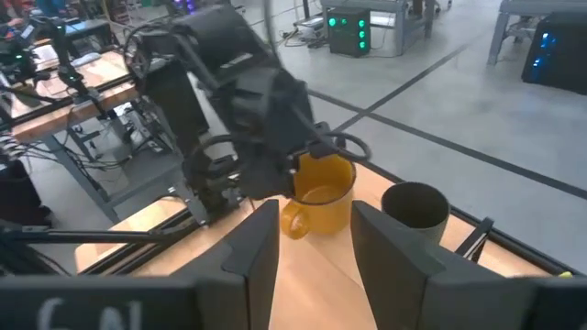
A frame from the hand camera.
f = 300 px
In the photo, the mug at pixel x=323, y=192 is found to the right of the gripper.
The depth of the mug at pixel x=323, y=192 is 0.538 m.
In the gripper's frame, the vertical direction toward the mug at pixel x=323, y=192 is down.
